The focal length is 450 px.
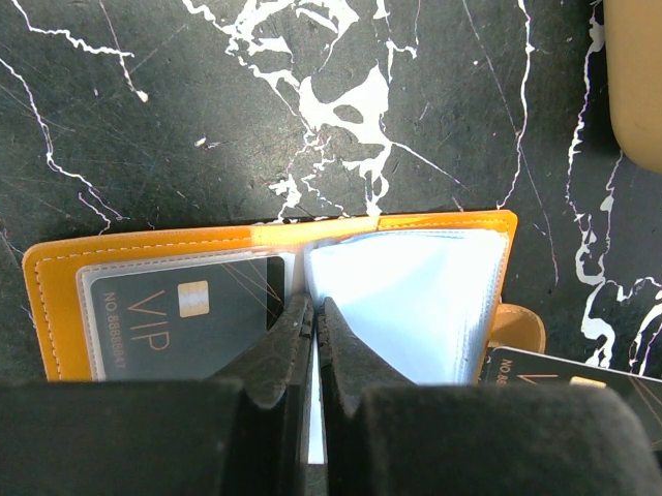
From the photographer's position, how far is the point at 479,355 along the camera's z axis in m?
0.170

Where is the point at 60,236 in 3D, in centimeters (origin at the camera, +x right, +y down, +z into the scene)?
(-7.1, -0.3, 11.5)

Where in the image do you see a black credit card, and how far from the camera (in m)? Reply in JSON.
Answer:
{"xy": [594, 386], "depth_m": 0.034}

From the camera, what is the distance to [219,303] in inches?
5.15

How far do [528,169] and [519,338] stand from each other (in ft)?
0.246

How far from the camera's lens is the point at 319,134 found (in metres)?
0.130

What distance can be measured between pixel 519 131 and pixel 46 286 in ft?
0.507

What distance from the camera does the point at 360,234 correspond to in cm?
14.6

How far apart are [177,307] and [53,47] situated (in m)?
0.071

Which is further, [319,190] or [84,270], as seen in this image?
[319,190]

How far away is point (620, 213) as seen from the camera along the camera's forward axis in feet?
0.637

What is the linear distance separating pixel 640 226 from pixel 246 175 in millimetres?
181

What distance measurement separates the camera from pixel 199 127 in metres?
0.117

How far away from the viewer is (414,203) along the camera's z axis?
0.152 metres

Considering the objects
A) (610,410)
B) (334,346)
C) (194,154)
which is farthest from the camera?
(194,154)

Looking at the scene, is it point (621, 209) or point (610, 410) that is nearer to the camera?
point (610, 410)

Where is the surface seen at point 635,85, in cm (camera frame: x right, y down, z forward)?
(9.8, -5.2, 14.4)

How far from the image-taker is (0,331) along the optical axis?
11.8cm

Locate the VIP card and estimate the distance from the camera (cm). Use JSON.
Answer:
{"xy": [189, 311], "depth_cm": 12.8}

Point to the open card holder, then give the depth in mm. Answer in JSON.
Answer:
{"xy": [202, 236], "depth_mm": 126}
